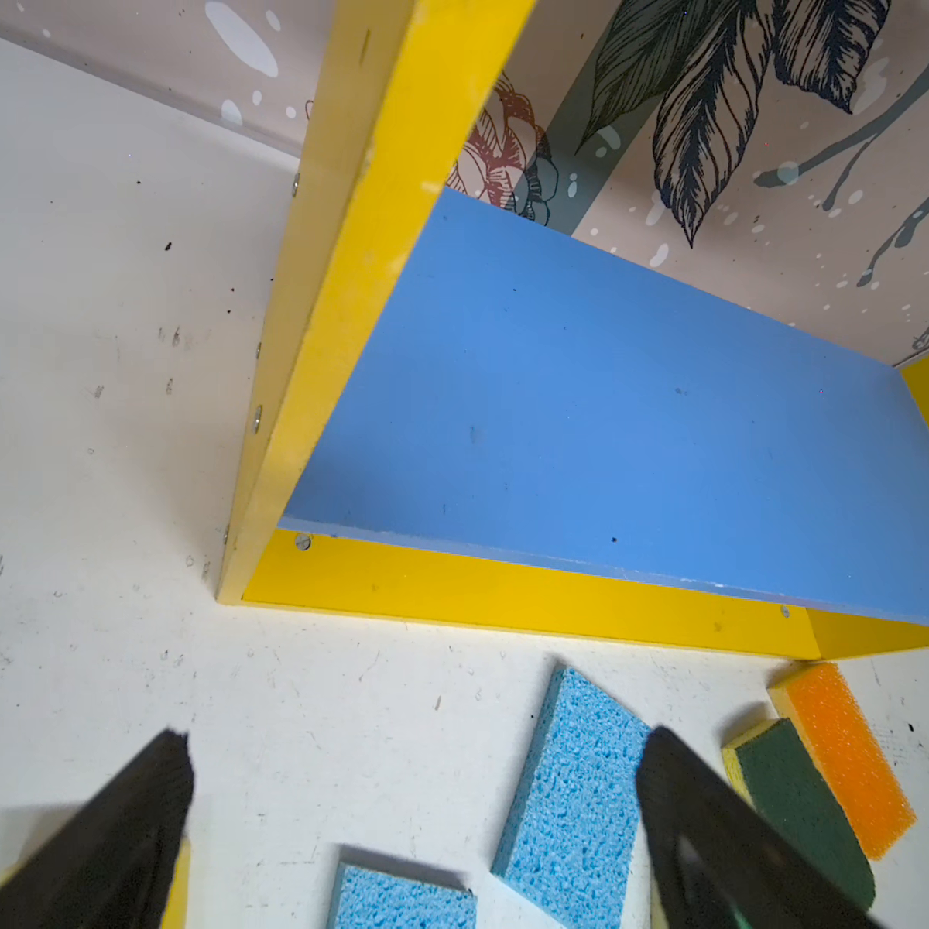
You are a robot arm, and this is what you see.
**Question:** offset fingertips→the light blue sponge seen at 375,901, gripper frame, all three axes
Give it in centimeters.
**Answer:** 1.6 centimetres to the left, 21.3 centimetres down and 7.7 centimetres forward

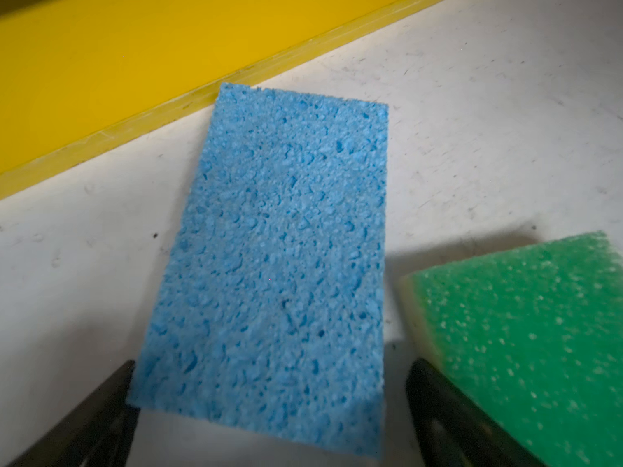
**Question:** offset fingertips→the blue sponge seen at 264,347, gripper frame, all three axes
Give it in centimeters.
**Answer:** 0.2 centimetres to the left, 1.3 centimetres up and 0.1 centimetres back

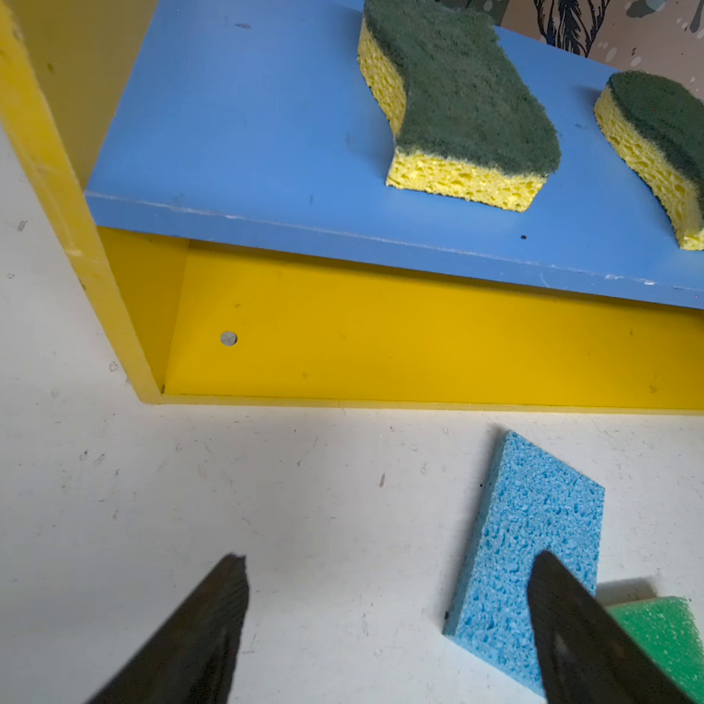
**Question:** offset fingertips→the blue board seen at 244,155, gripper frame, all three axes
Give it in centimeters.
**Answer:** 4.6 centimetres to the left, 8.1 centimetres up and 8.7 centimetres forward

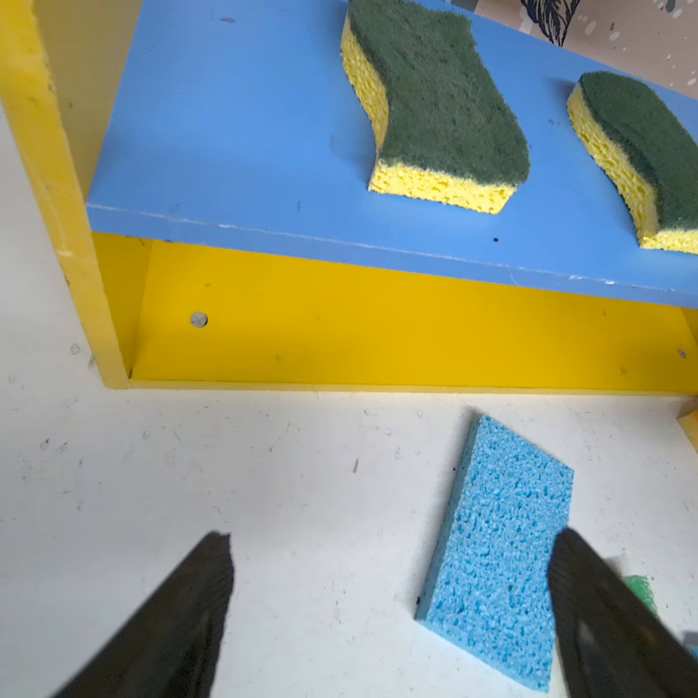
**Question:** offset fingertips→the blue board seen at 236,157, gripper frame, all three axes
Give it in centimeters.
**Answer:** 5.3 centimetres to the left, 5.9 centimetres up and 10.4 centimetres forward

